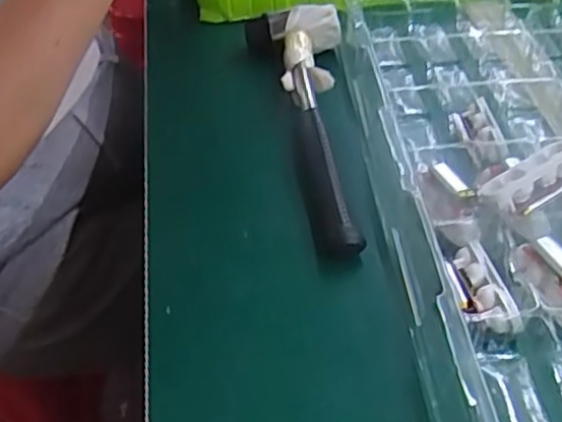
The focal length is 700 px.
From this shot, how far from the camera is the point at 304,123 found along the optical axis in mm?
506

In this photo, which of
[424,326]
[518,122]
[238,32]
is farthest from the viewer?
[238,32]

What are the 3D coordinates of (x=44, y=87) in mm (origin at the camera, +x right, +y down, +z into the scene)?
(-145, -76, 429)

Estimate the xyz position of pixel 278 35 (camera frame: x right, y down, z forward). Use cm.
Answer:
(-0.2, -14.5, 57.7)

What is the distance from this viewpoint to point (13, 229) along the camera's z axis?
57.9 cm

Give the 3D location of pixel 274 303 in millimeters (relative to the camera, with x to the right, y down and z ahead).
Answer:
(-4, 54, 414)

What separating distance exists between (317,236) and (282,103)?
153mm

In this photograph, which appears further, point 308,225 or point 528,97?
point 528,97

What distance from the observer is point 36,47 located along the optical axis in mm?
420

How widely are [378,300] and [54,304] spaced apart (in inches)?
12.72

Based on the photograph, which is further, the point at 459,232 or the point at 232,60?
the point at 232,60

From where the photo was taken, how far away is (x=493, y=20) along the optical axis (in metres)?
0.609

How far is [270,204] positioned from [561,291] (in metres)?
0.187

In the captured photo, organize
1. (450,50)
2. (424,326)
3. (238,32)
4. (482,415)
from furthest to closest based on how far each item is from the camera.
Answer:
(238,32)
(450,50)
(424,326)
(482,415)

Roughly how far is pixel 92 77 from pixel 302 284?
338 mm

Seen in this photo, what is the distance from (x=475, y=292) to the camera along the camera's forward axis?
386 millimetres

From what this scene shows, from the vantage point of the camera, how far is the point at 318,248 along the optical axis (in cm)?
42.4

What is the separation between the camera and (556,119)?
514 millimetres

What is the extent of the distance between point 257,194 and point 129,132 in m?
0.214

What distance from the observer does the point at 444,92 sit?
504 mm

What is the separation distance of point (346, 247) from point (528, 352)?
11.7cm

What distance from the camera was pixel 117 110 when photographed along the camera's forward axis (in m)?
0.653
